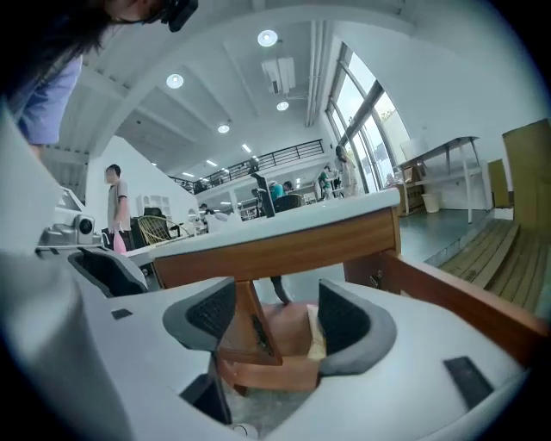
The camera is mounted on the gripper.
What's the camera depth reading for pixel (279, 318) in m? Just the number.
0.38

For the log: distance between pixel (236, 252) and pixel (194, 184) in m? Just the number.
8.77

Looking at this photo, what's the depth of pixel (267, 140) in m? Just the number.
6.36

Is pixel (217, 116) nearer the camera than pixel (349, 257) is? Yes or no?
no

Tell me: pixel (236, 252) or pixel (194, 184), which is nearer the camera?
pixel (236, 252)

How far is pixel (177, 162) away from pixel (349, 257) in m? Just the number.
9.46

